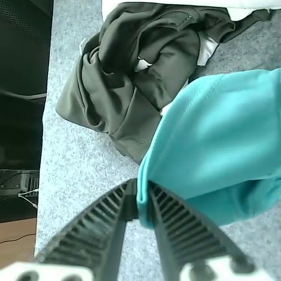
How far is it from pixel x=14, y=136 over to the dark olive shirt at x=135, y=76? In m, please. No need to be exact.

Roughly 1.03m.

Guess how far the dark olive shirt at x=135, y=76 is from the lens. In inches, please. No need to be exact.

Roughly 12in.

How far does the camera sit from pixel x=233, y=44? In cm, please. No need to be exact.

Roughly 26cm.

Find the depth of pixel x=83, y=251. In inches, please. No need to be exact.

Roughly 3in.

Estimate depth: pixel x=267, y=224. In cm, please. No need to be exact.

Roughly 23cm.

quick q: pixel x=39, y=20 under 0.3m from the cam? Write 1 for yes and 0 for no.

0

